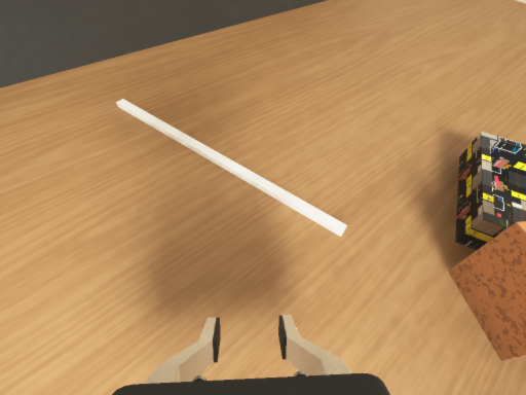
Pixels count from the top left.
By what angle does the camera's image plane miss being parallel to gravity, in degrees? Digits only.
52

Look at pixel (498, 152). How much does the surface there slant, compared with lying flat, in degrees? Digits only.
90

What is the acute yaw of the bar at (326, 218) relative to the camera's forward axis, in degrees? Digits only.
59

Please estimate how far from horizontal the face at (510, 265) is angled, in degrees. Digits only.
90

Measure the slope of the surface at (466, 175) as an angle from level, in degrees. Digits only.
90

